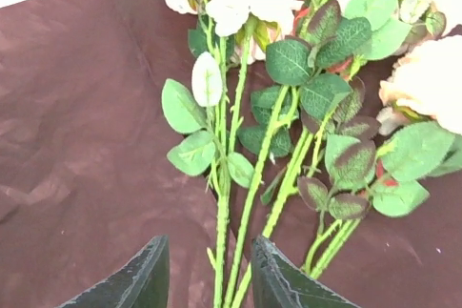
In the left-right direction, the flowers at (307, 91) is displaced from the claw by 6.8cm to the right.
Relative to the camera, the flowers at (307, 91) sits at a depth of 28.9cm.
